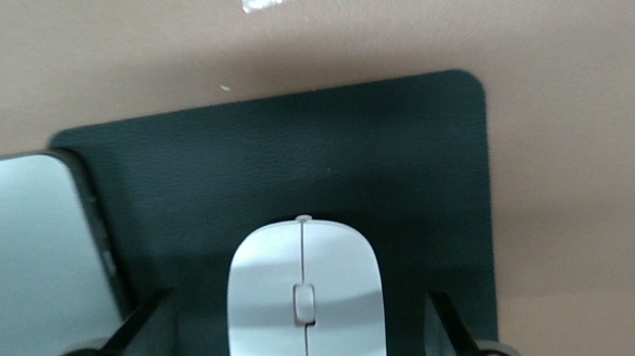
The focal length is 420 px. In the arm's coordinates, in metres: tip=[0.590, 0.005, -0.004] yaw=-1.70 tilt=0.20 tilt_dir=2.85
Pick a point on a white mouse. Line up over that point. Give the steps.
White mouse: at (307, 320)
Where the gripper would land: (302, 300)
Error right in the image ≈ 0.004 m
Error up in the image ≈ 0.002 m
Image right, in the arm's axes = (cos(yaw), sin(yaw)) = (cos(-1.70), sin(-1.70)) = (-0.129, -0.992)
Image up, in the arm's axes = (-sin(yaw), cos(yaw)) = (0.992, -0.129)
Move = error right × image right + error up × image up = 0.004 × (-0.129, -0.992) + 0.002 × (0.992, -0.129) = (0.001, -0.004) m
Goal = tip + move = (0.590, 0.005) + (0.001, -0.004) = (0.591, 0.001) m
Distance to move = √(0.001² + (-0.004)²) = 0.004 m
Lined up before the move (within 0.02 m)? 0.004 < 0.02, so yes
